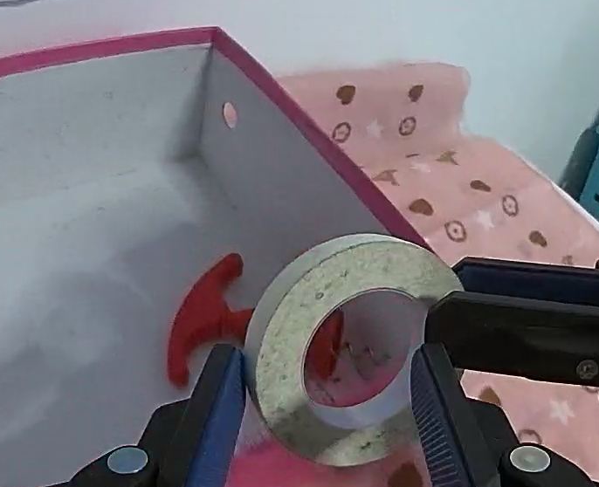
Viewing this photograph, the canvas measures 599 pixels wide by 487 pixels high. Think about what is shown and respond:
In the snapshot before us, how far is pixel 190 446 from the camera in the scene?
0.086 metres

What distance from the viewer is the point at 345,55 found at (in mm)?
432

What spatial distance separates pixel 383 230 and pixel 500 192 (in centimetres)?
25.3

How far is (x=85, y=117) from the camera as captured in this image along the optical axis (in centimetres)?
30.8

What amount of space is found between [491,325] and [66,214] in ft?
0.947

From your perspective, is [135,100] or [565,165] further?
[565,165]

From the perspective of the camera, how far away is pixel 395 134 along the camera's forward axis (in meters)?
0.489

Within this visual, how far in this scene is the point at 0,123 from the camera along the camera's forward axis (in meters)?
0.273

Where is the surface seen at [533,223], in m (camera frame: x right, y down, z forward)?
(0.199, -0.016, 0.429)

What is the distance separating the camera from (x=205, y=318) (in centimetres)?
28.2

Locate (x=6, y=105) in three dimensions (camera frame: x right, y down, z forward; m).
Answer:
(-0.169, -0.077, 0.268)

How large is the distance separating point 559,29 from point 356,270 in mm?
598

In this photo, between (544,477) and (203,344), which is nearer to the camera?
(544,477)

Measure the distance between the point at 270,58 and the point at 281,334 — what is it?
320mm

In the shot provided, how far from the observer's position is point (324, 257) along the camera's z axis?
125 millimetres

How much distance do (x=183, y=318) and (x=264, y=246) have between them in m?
0.078

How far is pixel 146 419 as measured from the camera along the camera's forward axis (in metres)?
0.250

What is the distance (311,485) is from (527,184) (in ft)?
1.141

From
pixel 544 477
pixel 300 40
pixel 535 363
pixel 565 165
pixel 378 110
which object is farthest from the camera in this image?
pixel 565 165

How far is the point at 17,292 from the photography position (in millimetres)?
278

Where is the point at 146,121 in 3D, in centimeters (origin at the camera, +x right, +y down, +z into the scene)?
(-10.1, -7.9, 33.8)

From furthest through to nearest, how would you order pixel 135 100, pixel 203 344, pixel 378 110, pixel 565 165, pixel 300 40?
pixel 565 165 → pixel 378 110 → pixel 300 40 → pixel 135 100 → pixel 203 344

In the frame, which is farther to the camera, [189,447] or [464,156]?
[464,156]
